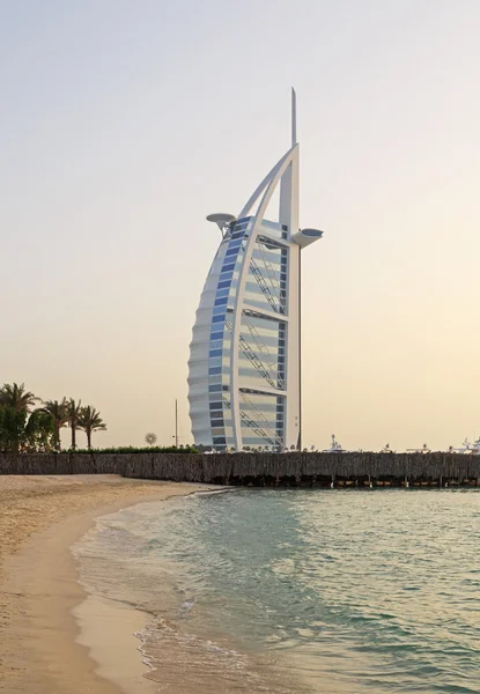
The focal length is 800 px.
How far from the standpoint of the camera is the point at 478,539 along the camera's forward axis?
2977 centimetres

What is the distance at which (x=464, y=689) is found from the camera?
30.7ft

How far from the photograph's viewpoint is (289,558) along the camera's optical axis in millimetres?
22141

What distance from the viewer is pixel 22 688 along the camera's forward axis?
740 centimetres

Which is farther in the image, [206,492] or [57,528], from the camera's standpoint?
[206,492]

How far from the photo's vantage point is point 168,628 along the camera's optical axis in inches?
463

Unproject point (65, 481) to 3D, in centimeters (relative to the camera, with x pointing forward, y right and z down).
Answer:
(5766, -1257, 970)

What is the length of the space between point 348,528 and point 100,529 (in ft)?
35.4

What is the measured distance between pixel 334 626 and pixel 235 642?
235 centimetres

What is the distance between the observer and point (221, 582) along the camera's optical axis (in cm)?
1725

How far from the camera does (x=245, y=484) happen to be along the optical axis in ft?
238

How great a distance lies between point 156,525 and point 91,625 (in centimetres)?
2089

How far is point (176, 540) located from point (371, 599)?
1163 centimetres

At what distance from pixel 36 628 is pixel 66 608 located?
6.13 ft

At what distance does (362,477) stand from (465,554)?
52.8 meters

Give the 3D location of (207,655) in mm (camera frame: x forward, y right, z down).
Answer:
(10164, -411, 3910)

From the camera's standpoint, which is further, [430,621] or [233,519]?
[233,519]

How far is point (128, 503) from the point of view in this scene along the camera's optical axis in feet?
140

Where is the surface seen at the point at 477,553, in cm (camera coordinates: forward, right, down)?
(2481, 734, 639)

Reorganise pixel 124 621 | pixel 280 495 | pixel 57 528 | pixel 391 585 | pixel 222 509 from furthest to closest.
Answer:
pixel 280 495 → pixel 222 509 → pixel 57 528 → pixel 391 585 → pixel 124 621

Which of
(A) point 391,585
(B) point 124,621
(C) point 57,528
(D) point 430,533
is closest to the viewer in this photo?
(B) point 124,621

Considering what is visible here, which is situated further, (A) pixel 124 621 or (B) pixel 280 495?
(B) pixel 280 495

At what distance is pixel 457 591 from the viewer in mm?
16875
